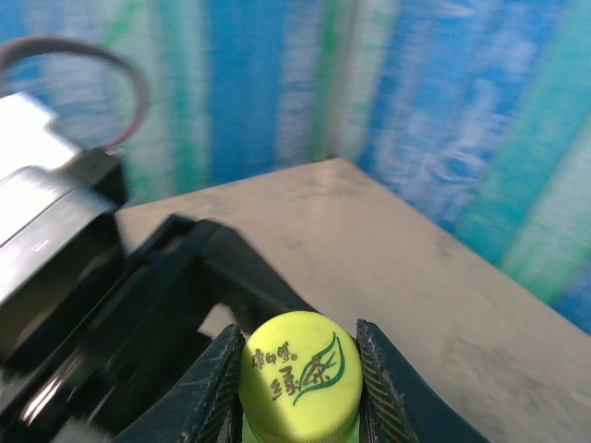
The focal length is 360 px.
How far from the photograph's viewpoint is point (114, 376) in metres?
0.12

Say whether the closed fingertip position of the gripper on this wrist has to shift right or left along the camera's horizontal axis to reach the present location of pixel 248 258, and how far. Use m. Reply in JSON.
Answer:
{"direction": "left", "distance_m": 0.020}

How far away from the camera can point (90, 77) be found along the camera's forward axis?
54.3 cm

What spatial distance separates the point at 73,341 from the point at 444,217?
674mm

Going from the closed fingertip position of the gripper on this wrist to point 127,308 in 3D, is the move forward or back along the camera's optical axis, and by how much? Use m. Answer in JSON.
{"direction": "forward", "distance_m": 0.035}

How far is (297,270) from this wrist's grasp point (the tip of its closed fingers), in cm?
46.0

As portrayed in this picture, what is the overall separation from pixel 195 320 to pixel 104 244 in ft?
0.26

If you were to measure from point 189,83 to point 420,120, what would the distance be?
430 mm

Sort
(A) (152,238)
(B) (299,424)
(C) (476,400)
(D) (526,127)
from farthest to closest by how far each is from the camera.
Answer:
(D) (526,127) → (C) (476,400) → (A) (152,238) → (B) (299,424)

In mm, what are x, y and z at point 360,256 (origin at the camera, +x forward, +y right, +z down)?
(595, 107, 60)

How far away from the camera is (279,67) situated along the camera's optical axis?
71.6 cm

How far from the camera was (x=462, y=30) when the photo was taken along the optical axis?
1.899 feet

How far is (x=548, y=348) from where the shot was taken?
1.597ft

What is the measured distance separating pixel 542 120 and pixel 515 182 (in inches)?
3.88

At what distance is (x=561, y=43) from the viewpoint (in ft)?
1.56

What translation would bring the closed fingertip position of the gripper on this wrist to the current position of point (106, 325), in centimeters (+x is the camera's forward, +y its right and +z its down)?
(3.1, -6.8, 0.5)

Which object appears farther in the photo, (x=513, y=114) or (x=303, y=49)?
(x=303, y=49)

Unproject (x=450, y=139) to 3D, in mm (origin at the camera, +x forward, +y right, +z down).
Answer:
(644, 276, -142)

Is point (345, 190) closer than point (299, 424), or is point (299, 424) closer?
point (299, 424)

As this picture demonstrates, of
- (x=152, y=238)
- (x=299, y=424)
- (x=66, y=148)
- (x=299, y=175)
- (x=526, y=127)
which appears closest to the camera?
(x=299, y=424)

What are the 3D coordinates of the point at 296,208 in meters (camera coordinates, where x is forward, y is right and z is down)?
(0.684, 0.002, -0.021)

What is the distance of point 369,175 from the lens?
83.4 centimetres

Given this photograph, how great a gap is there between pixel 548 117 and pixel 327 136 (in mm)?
472

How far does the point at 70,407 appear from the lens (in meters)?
0.12

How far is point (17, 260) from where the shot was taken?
7.2 centimetres

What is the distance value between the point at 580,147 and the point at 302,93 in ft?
1.66

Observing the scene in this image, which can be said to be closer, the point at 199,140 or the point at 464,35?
the point at 464,35
